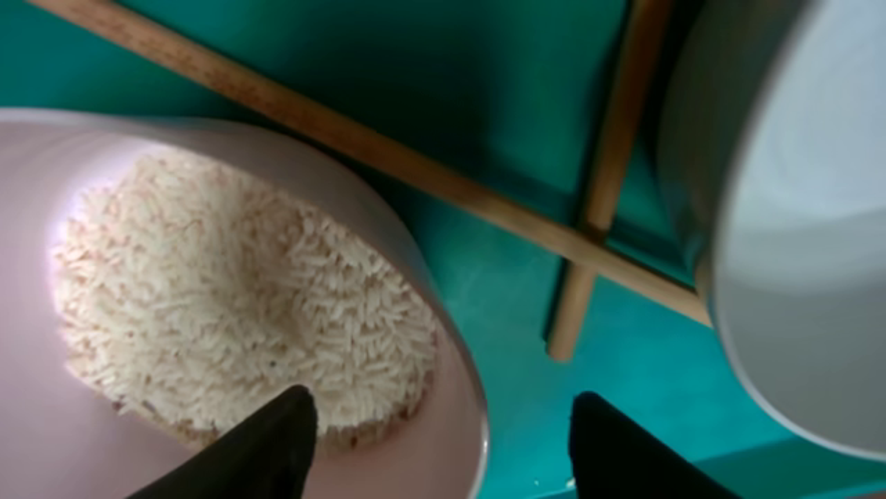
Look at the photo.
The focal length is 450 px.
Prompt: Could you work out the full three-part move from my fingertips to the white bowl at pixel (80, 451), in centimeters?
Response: You'd move 9.3 cm left, 2.5 cm down and 1.0 cm forward.

